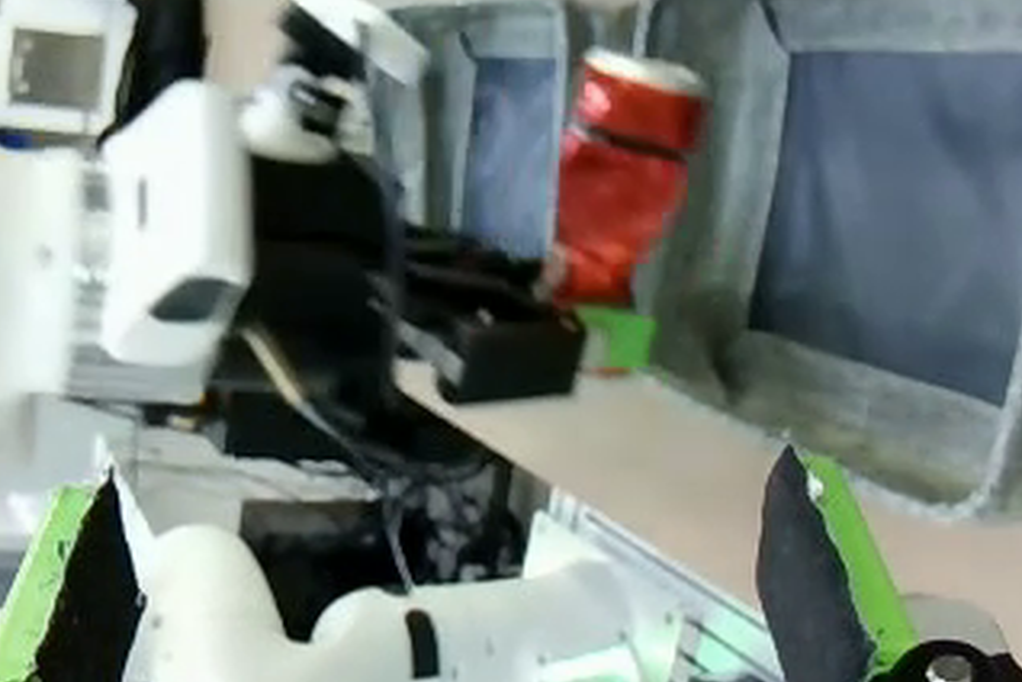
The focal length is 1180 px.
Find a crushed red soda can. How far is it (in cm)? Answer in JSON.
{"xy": [634, 127], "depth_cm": 45.4}
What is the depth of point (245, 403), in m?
1.97
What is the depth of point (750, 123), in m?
0.63
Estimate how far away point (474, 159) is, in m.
0.97
